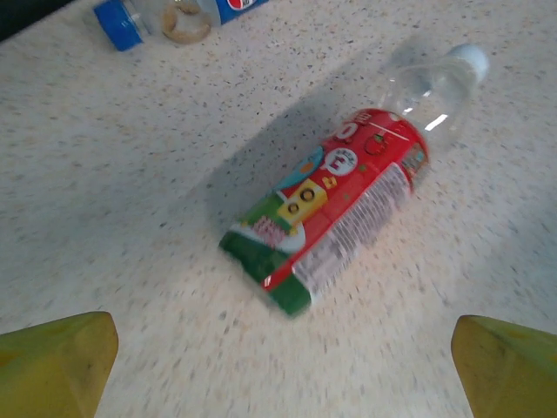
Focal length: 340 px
Between the spot at column 383, row 19 and the spot at column 224, row 401, the more distant from the lens is the spot at column 383, row 19.
Taking depth into account, the spot at column 450, row 35 and the spot at column 224, row 401 are 31.6 centimeters apart.
The 3D distance between the spot at column 44, row 211 and the spot at column 500, row 16 comes to 38.0 centimeters.
